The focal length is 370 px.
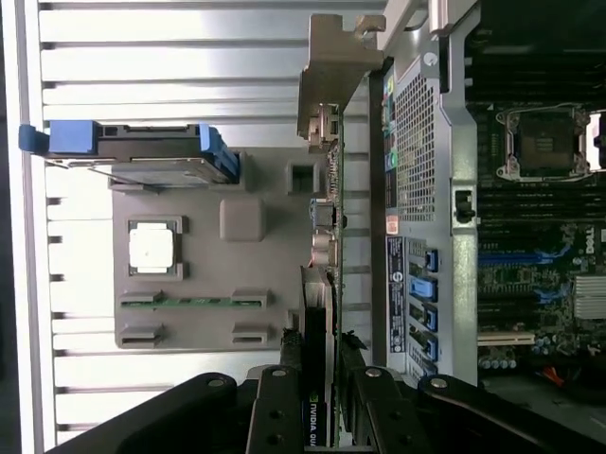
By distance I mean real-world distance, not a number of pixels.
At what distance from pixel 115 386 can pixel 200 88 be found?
333 millimetres

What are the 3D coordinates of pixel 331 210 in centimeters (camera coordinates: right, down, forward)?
(1.2, -0.8, 14.8)

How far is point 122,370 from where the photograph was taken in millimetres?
400

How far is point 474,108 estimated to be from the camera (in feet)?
1.24

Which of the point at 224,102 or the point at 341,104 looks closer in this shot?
the point at 341,104

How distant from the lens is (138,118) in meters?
0.39

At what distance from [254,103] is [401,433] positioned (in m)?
0.37

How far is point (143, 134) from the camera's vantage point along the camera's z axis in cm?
23.5

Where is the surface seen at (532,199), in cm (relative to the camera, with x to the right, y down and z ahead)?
(23.8, -3.3, 38.2)

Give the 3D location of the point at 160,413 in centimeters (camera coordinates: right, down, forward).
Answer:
(-3.2, 4.1, 8.4)

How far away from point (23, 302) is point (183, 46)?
12.48 inches

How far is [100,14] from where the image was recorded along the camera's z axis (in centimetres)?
38.6

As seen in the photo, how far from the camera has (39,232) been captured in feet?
1.28

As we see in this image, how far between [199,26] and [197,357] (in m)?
0.35

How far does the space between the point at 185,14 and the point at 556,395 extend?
522 mm

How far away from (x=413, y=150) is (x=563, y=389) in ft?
0.86

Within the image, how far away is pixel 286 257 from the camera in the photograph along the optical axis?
395 mm

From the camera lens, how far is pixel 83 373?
39.9 centimetres

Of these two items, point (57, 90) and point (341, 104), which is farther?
point (57, 90)

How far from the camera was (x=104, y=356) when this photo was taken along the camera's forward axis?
1.307ft
